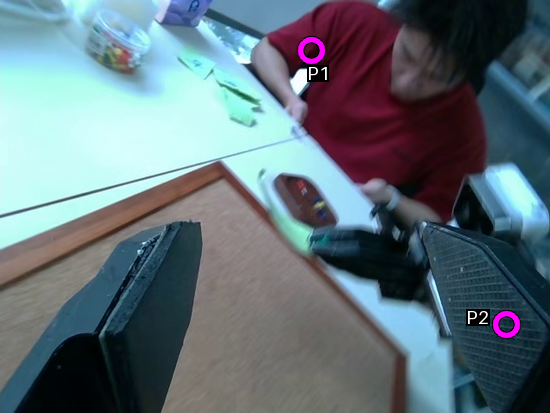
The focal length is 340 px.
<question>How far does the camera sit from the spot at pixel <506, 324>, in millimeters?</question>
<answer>68 mm</answer>
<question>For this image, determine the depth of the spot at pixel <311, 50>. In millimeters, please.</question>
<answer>808 mm</answer>
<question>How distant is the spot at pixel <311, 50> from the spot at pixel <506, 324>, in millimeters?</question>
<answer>843 mm</answer>
